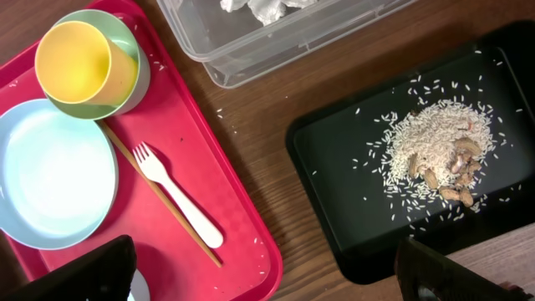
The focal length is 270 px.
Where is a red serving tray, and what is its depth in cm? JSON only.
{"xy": [165, 124], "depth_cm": 33.0}
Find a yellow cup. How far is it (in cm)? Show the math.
Position in the image: (86, 70)
Edge pixels: (62, 101), (105, 37)
Span in the image = √((105 − 62)² + (101 − 37)²) = 77 px
True span ≈ 7.4 cm
Distance from the camera = focal length × true span ÷ span in the image = 270 × 7.4 ÷ 77 = 25.9 cm
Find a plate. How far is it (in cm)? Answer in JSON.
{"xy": [58, 161], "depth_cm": 34.3}
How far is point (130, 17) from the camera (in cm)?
33.1
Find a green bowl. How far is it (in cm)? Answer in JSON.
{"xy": [103, 20], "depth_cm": 28.7}
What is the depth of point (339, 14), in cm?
25.5
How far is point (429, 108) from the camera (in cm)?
29.9
